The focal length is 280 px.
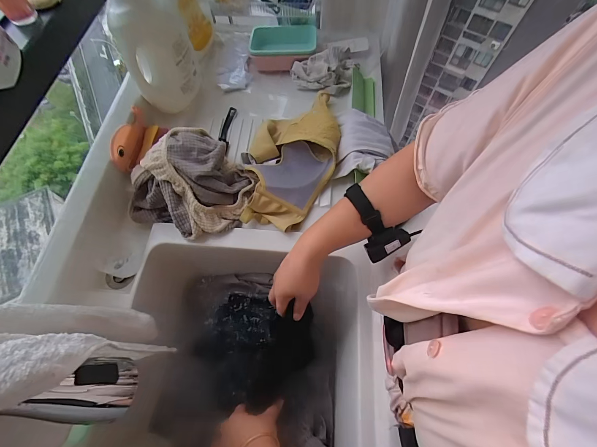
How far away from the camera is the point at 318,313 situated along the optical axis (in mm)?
625

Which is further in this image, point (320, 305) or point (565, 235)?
point (320, 305)

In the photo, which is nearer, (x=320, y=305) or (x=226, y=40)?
(x=320, y=305)

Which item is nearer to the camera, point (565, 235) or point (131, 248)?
point (565, 235)

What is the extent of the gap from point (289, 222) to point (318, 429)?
0.41m

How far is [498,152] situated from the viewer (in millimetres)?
237

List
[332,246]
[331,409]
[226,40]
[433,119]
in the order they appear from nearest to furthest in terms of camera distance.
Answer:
1. [433,119]
2. [332,246]
3. [331,409]
4. [226,40]

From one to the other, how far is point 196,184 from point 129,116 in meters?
0.24

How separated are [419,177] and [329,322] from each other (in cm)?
37.8

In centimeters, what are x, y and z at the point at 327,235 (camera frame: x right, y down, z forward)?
(4.5, 1.8, 44.3)

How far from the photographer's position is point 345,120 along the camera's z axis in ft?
2.05

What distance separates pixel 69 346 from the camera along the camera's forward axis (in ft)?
0.73

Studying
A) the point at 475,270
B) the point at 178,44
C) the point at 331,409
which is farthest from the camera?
the point at 178,44

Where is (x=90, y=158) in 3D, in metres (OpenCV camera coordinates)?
(-0.413, -0.129, 0.563)

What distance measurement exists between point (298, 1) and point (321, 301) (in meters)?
0.78

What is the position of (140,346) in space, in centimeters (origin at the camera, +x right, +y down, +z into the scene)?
(-24.4, 19.0, 43.9)

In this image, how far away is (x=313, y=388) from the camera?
0.57 meters

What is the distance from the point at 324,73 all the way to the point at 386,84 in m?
0.28

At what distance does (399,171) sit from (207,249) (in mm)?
390

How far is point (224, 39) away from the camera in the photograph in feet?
2.64

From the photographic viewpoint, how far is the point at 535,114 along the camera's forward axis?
21.4 centimetres

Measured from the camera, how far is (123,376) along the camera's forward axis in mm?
261

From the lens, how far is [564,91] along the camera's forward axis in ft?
0.65
